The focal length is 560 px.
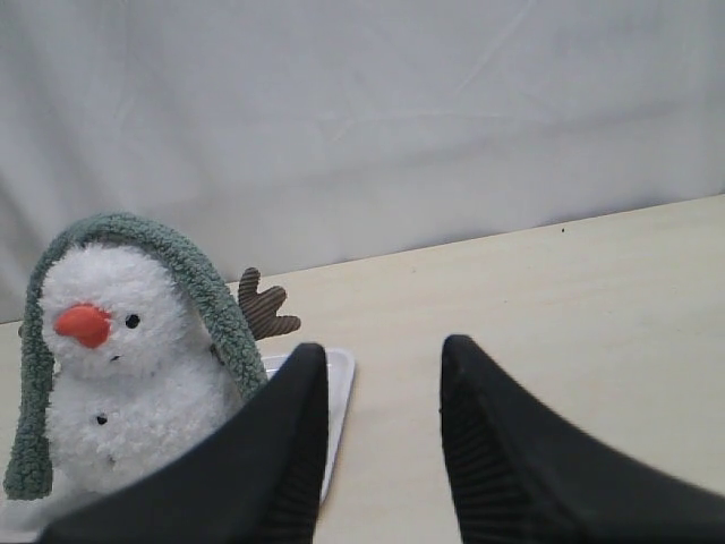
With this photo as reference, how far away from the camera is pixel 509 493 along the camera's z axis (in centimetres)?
6.9

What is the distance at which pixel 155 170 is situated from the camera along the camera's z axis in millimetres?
688

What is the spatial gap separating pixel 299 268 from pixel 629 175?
1.380 ft

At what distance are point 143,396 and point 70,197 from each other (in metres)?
0.444

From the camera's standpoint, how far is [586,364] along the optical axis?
1.453ft

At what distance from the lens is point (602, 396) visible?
0.408m

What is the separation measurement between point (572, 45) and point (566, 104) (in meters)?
0.062

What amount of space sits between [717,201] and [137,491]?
2.419 feet

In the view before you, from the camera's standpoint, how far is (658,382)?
0.409 m

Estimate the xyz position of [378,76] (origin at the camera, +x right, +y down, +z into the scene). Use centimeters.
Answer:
(2.0, -19.5, 62.8)

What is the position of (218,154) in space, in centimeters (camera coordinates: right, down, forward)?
(-17.3, -11.5, 67.6)

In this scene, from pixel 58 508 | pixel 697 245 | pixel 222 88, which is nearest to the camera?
pixel 58 508

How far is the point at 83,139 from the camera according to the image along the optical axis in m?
0.675

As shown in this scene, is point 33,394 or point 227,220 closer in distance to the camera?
point 33,394

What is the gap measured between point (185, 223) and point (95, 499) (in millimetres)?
370

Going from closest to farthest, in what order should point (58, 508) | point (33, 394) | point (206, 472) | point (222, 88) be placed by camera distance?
1. point (206, 472)
2. point (33, 394)
3. point (58, 508)
4. point (222, 88)

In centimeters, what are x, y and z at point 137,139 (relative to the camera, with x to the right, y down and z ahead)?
(-26.7, -13.2, 67.2)

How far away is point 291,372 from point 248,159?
60.5cm

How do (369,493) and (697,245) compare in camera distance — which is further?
(697,245)

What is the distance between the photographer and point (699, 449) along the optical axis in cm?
34.9

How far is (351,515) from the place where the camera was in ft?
1.188

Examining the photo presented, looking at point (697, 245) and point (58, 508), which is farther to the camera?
point (697, 245)

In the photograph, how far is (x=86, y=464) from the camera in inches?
14.29
